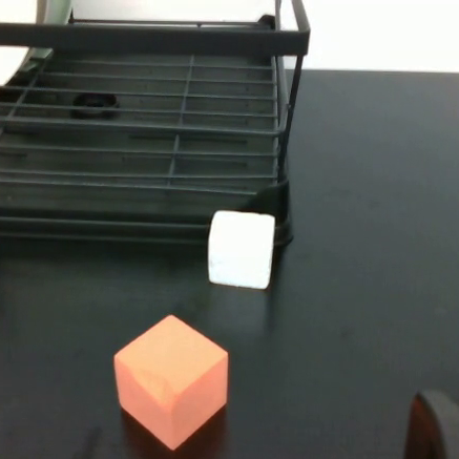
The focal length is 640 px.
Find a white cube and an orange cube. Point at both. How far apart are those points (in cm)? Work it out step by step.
White cube: pixel (241, 235), depth: about 35.7 cm
Orange cube: pixel (170, 372), depth: about 27.4 cm
Difference across the image: about 7.2 cm
Depth difference = 35.7 - 27.4 = 8.3 cm
Straight-line distance = sqrt(difference across the image^2 + depth difference^2) = sqrt(7.2^2 + 8.3^2) = 11.0 cm
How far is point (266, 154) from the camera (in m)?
0.454
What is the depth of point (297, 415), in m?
0.304
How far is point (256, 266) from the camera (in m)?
0.363
